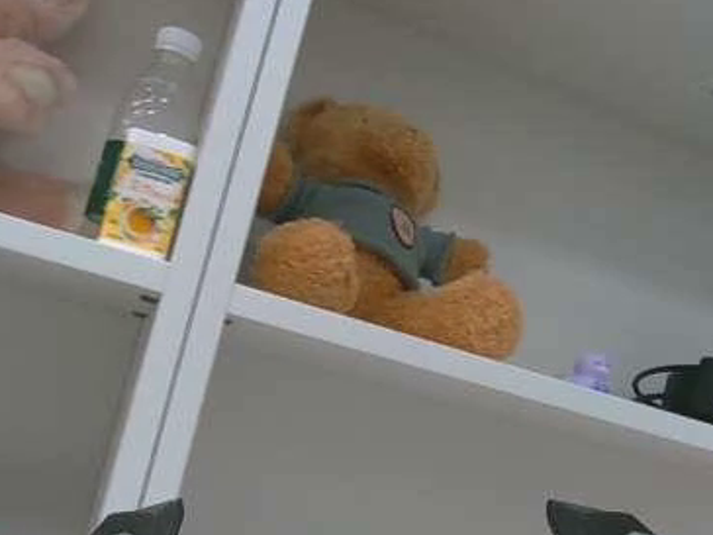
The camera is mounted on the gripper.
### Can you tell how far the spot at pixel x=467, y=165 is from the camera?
Estimated at 76.6 cm.

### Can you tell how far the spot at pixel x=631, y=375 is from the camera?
Estimated at 80.1 cm.

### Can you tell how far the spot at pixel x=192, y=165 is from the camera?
Estimated at 47.5 cm.

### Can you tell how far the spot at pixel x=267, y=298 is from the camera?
Estimated at 44.8 cm.

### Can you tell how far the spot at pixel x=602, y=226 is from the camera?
Estimated at 80.9 cm.

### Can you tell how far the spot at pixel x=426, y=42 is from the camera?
Estimated at 76.7 cm.

